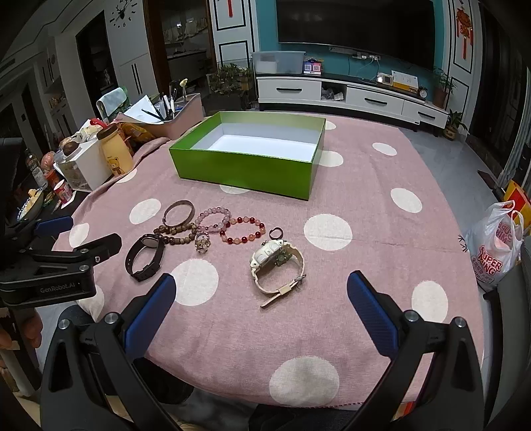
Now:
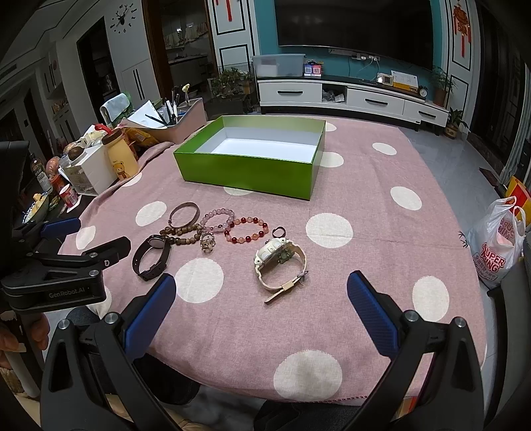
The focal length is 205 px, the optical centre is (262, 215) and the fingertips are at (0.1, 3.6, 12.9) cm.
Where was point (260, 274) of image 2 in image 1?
[256, 277]
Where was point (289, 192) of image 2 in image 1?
[287, 191]
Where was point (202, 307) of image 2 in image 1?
[196, 309]
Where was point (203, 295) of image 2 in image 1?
[197, 297]
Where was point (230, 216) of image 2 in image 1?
[225, 215]
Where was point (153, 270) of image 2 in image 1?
[146, 271]
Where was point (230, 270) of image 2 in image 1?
[225, 271]
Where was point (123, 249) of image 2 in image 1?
[113, 245]
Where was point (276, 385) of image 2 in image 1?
[271, 391]
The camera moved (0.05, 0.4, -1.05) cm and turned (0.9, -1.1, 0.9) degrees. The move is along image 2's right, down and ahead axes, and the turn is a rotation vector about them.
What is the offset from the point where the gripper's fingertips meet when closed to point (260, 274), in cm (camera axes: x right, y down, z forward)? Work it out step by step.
Same point in image 1: (256, 277)
Lens distortion: small
Corrected for the turn = (256, 277) rotated by (-0.9, 1.1, -0.9) degrees = (261, 281)
Shift in y = 281 - 274 = 7 px, too small to triangulate
Estimated depth ≈ 22.8 cm
Right of the camera ≈ -0.3 cm
Down from the camera ≈ 6.8 cm
From the fingertips = (right, down, depth) - fingertips = (-0.3, 6.8, 22.8) - (0.1, 3.6, 12.9) = (-0.4, 3.2, 9.9) cm
Between the fingers? no
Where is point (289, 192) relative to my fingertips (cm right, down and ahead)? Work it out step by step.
Same point in image 1: (287, 191)
Lens distortion: small
Corrected for the turn = (287, 191) rotated by (-0.9, 1.1, -0.9) degrees = (291, 194)
Shift in x = 291 - 289 = 2 px, too small to triangulate
Estimated depth ≈ 34.3 cm
Right of the camera = (x - centre x) * depth / focal length = (289 - 262) * 34.3 / 205 = 4.5 cm
Down from the camera = (y - centre y) * depth / focal length = (192 - 215) * 34.3 / 205 = -3.8 cm
From the fingertips = (right, down, depth) - fingertips = (4.5, -3.8, 34.3) - (0.1, 3.6, 12.9) = (4.4, -7.4, 21.4) cm
Between the fingers? no
